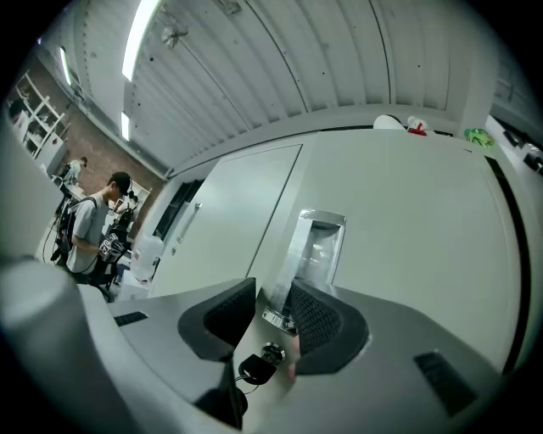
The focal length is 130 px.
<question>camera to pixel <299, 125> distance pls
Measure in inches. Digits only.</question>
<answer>39.6</answer>
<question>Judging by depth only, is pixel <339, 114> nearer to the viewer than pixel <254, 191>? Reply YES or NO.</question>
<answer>NO</answer>
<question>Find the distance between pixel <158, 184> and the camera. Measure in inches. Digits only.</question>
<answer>126.8</answer>
